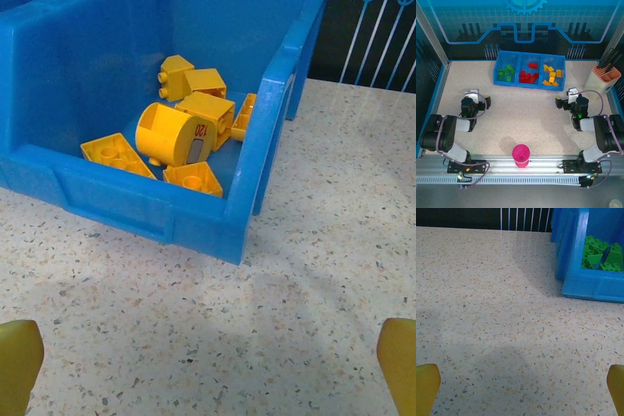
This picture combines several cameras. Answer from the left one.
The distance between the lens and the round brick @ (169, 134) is 22 centimeters.
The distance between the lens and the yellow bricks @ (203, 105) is 27 centimeters.
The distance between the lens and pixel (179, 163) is 24 centimeters.
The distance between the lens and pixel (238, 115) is 28 centimeters.
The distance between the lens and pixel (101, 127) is 27 centimeters.
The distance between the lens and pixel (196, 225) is 17 centimeters.
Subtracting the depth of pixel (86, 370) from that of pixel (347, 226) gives 7 centimeters.
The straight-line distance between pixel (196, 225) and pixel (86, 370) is 9 centimeters.
